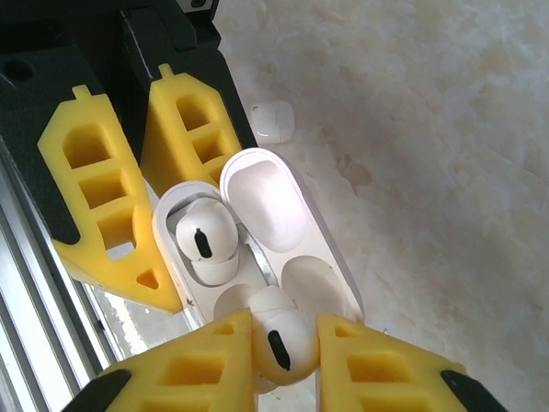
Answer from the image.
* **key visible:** False.
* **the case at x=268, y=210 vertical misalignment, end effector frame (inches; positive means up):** 1.1
